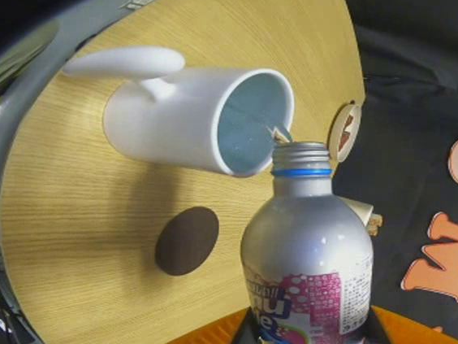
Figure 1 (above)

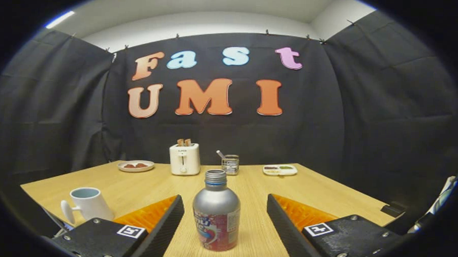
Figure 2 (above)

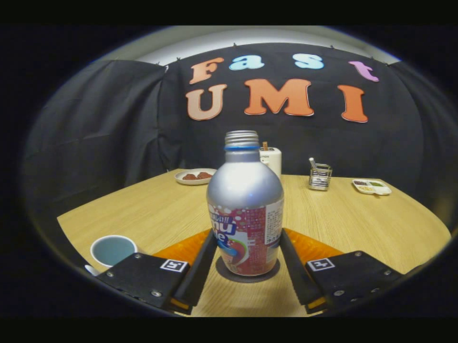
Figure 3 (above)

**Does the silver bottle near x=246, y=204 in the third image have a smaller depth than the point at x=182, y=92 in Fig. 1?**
Yes.

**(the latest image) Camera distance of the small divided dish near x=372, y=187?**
15.1 inches.

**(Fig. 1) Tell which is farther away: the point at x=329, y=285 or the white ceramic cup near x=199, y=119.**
The white ceramic cup near x=199, y=119.

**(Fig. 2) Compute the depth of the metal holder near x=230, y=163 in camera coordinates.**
28.0 inches.

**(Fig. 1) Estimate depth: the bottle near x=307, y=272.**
3.8 inches.

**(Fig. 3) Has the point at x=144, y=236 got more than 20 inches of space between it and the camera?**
No.

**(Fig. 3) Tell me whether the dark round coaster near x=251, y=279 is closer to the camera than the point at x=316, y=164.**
Yes.

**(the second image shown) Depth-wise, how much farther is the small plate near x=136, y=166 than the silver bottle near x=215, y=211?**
22.2 inches.

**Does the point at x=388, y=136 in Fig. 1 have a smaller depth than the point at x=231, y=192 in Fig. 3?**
No.

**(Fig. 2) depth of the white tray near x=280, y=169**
27.5 inches.

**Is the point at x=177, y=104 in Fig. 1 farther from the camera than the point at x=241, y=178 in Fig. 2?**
No.

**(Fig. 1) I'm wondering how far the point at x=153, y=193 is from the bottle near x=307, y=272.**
6.3 inches.

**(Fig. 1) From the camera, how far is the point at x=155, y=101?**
5.6 inches.

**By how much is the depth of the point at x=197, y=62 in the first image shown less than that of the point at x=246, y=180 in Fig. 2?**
16.1 inches.

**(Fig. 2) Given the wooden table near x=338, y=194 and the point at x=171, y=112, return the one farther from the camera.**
The point at x=171, y=112.

